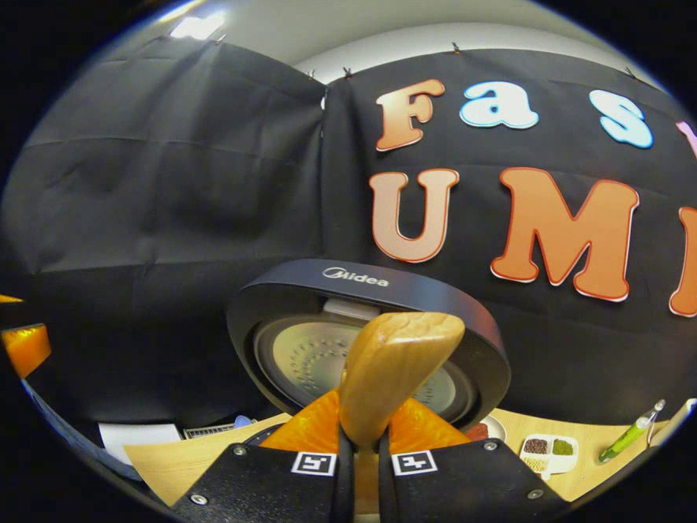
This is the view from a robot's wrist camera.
<question>What's the depth to the cooker lid at (296, 314)? I need it in metres. Just the number.</question>
<answer>0.143</answer>
<question>camera to the spot at (482, 229) distance pls
I need it in metres. Just the number.</question>
<answer>0.580</answer>
<question>What distance separates the spot at (426, 213) from the camera? I need it in metres. Just the number.</question>
<answer>0.688</answer>
<question>Please tell me the depth of the spoon at (399, 369) as seen from the camera. I need it in metres. Just the number.</question>
<answer>0.070</answer>
<question>What's the depth of the spot at (236, 176) in this frame? I need it in metres. Just the number.</question>
<answer>0.762</answer>
<question>Calculate the distance from the spoon at (399, 369) to the spot at (415, 435). I need it in metres. Just the number.</question>
<answer>0.047</answer>
<question>What distance separates the spot at (331, 426) from the camera? I need it in metres. Just the number.</question>
<answer>0.088</answer>
